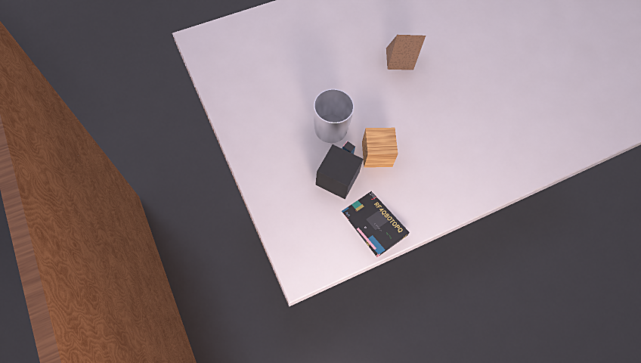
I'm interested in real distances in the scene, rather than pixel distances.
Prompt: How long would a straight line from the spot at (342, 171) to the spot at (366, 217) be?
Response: approximately 92 mm

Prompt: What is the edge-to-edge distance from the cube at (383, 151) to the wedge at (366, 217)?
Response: approximately 46 mm

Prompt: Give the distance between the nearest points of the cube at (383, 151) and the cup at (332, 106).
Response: approximately 29 mm

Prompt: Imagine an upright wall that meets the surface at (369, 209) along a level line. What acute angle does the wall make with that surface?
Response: approximately 80°

